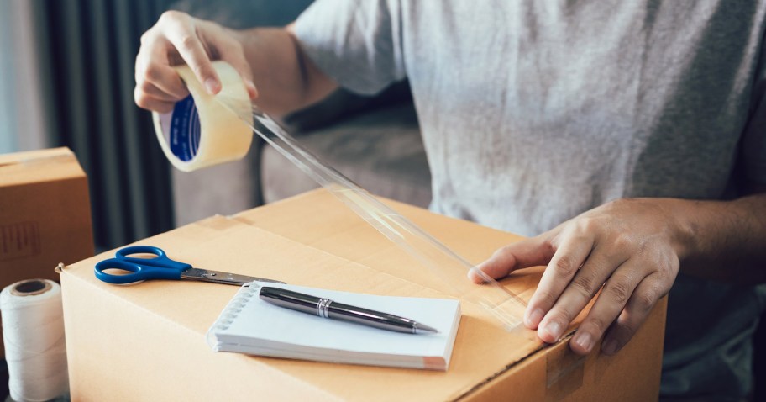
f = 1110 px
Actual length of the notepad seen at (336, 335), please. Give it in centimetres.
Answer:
16.5 centimeters.
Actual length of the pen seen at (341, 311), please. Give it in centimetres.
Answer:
12.7 centimeters.
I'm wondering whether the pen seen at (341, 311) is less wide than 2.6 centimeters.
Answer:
Yes.
